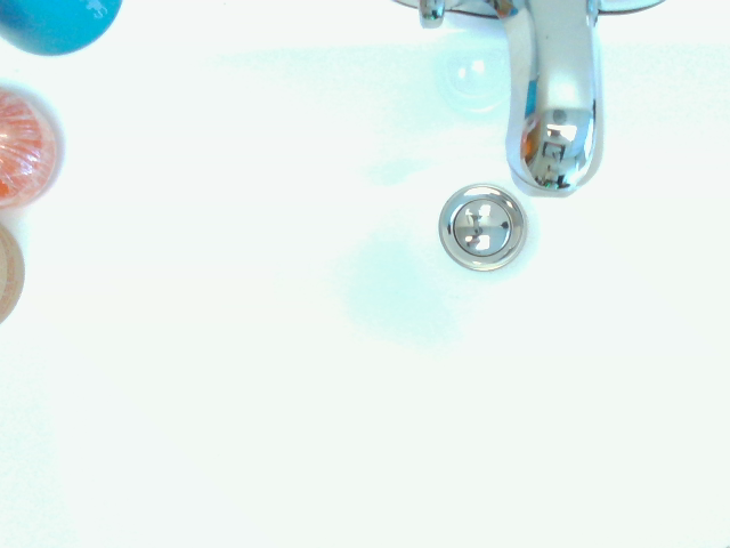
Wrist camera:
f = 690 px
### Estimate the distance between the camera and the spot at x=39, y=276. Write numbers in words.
Five hundred fourteen millimetres.

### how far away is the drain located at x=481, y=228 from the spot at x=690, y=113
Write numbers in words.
One hundred sixty-eight millimetres.

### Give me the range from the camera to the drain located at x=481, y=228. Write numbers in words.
Four hundred ninety-three millimetres.

